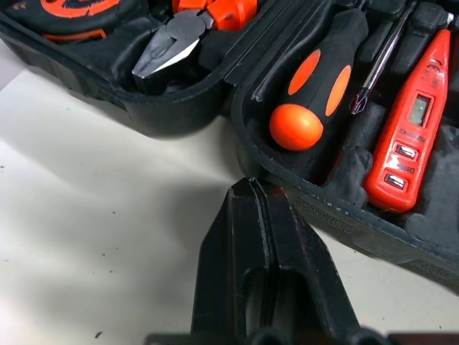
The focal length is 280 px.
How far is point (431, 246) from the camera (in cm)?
8.4
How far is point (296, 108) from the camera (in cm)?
10.4
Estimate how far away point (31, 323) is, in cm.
9.1
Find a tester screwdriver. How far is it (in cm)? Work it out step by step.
Pixel: (410, 129)
Endpoints: (391, 111), (439, 128)
Span in the image = √((439 - 391)² + (128 - 111)²) = 51 px
True span ≈ 1.8 cm
Depth = focal length · true span / span in the image = 280 · 1.8 / 51 = 9.9 cm
